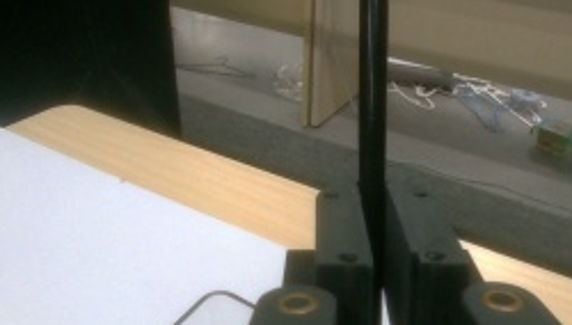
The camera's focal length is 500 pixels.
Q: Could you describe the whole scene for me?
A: A dark gripper with two jaws is at the bottom of the view, with an upright black rod between them. Beside it is a light wooden tabletop partly covered by a white surface. Beyond that is a grey floor with a tangle of white and blue cables and a wooden panel.
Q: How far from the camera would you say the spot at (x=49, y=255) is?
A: I'd estimate 33.8 centimetres.
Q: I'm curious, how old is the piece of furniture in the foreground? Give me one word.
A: Unknown
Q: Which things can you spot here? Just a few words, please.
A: Gripper, black rod, wooden tabletop, white sheet, cables
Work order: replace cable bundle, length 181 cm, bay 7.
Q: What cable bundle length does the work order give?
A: The work order gives a cable bundle length of 181 cm.
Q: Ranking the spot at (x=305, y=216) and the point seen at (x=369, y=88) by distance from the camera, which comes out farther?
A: The spot at (x=305, y=216).
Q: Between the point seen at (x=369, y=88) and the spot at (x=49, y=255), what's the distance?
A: Roughly 30.5 centimetres in a straight line.
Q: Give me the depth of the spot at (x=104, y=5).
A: The depth is 122.6 centimetres.
